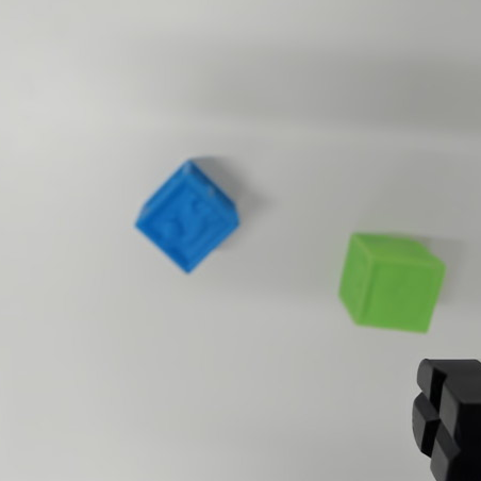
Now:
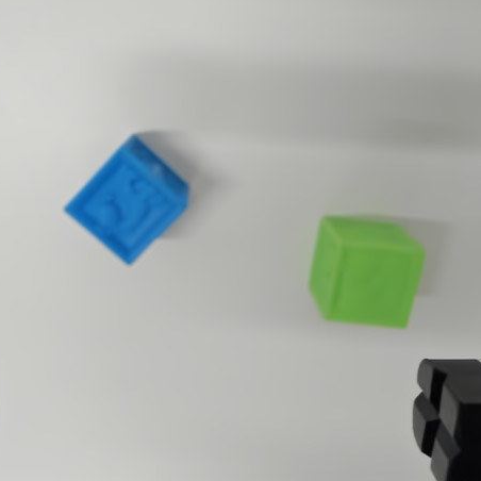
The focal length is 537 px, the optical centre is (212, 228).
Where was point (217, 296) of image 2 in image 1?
[258, 301]
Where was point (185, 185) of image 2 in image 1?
[233, 204]
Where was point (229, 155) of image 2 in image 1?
[272, 178]
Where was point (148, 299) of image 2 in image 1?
[196, 303]
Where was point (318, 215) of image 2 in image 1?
[349, 231]
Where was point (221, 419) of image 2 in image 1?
[257, 411]
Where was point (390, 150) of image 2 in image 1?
[414, 176]
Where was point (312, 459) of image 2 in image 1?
[337, 448]
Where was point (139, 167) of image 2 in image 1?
[199, 190]
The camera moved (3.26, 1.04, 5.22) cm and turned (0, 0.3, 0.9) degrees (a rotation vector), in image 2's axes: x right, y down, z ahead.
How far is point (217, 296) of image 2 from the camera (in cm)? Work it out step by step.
Match in image 1: (258, 301)
Lens distortion: small
Corrected for the turn = (258, 301) rotated by (0, -0.3, -0.9) degrees = (256, 300)
Disparity in x = 256 − 217 = 39 px
Pixels from centre = 256 − 212 = 44 px
Depth = (focal length × move right − pixels from centre × move ahead) ÷ disparity = (537 × 3.26 − 44 × 5.22) ÷ 39 = (1750.62 − 229.68) ÷ 39 = 1520.94 ÷ 39 = 39.0 cm
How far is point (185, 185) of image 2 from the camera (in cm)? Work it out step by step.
Match in image 1: (233, 204)
Lens distortion: small
Corrected for the turn = (233, 204) rotated by (0, -0.3, -0.9) degrees = (230, 204)
Disparity in x = 230 − 185 = 45 px
Pixels from centre = 230 − 212 = 18 px
Depth = (focal length × move right − pixels from centre × move ahead) ÷ disparity = (537 × 3.26 − 18 × 5.22) ÷ 45 = (1750.62 − 93.96) ÷ 45 = 1656.66 ÷ 45 = 36.8 cm
